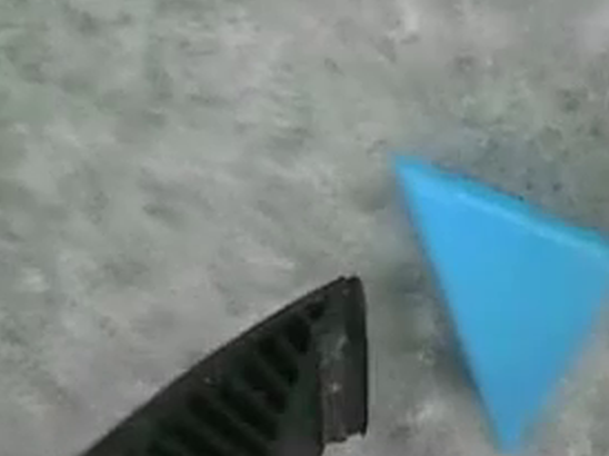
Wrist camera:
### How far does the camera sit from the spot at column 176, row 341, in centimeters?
15

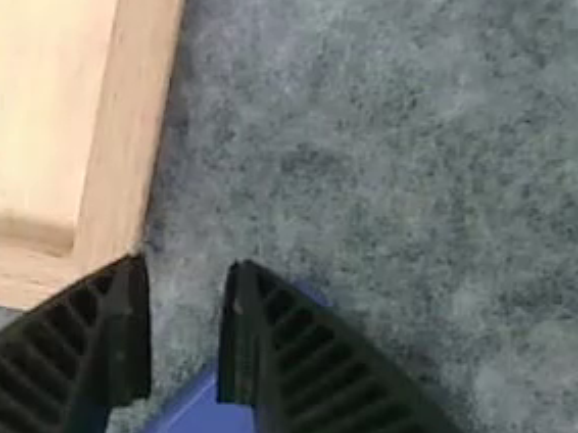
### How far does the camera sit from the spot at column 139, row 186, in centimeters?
14

